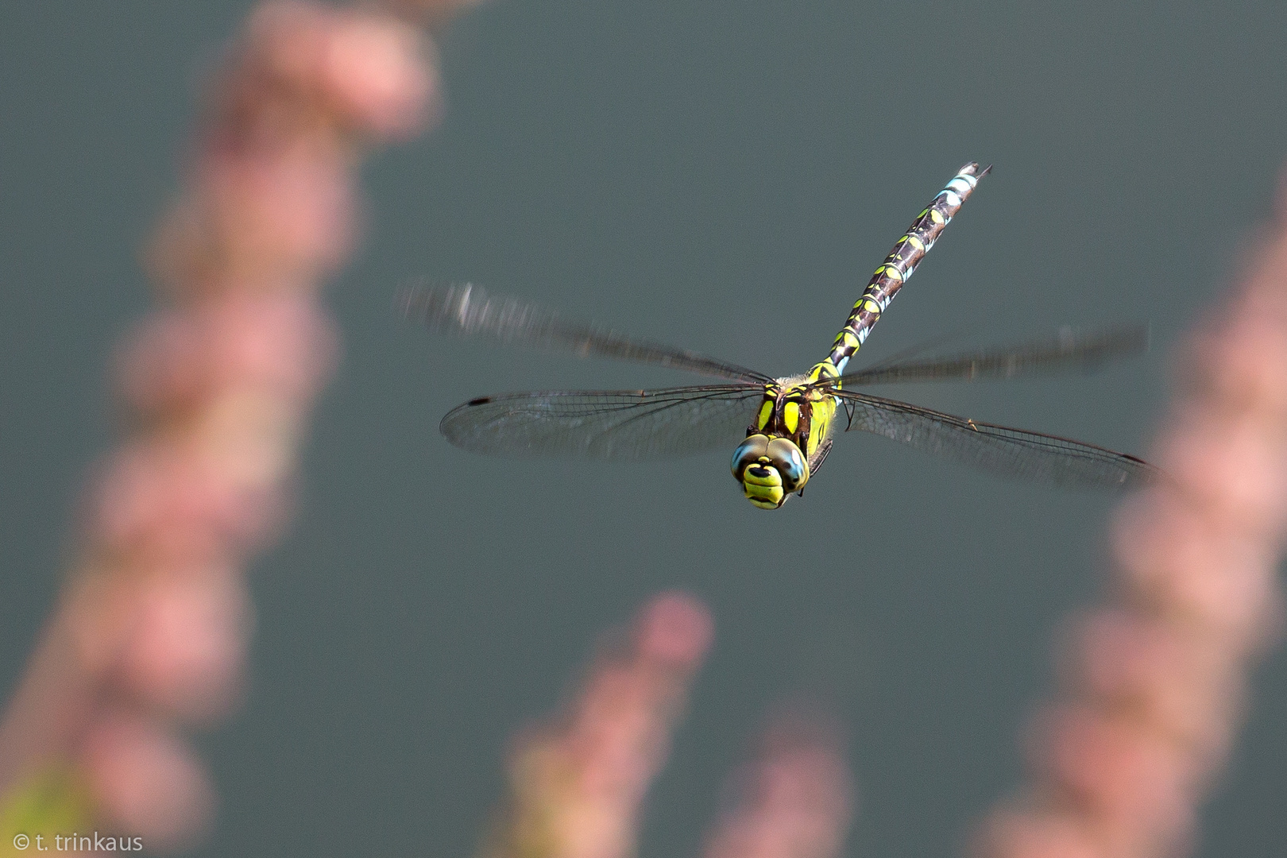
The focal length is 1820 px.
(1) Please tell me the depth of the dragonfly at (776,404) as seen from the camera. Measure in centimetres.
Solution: 23.9 cm.
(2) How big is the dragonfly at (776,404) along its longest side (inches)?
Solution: 3.8 in.
